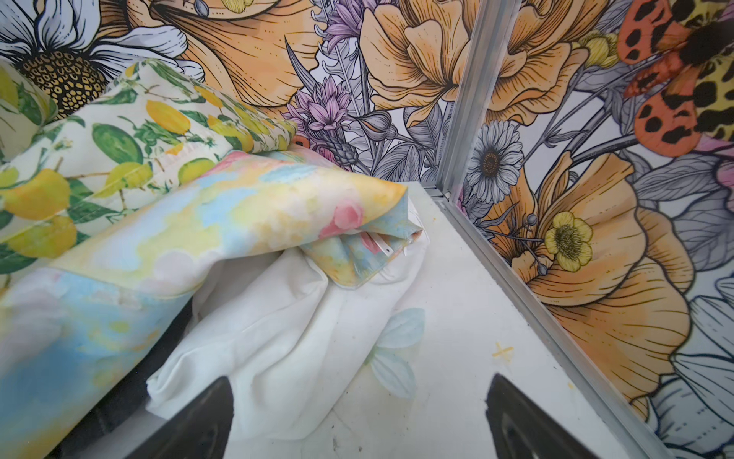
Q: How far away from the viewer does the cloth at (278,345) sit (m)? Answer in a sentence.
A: The camera is separated from the cloth at (278,345) by 0.172 meters.
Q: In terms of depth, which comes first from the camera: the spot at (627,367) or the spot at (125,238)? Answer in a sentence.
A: Comparing the spot at (627,367) and the spot at (125,238), the smaller distance from the camera belongs to the spot at (125,238).
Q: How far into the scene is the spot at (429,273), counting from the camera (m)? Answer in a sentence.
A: In this image, the depth of the spot at (429,273) is roughly 0.304 meters.
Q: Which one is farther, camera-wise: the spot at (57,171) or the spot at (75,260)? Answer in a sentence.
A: Looking at the spot at (57,171) and the spot at (75,260), the one further back is the spot at (57,171).
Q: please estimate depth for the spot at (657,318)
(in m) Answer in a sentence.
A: In camera coordinates, the spot at (657,318) has a depth of 0.229 meters.
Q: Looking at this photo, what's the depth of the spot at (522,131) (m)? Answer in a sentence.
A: Along the camera's viewing axis, the spot at (522,131) is 0.352 meters out.
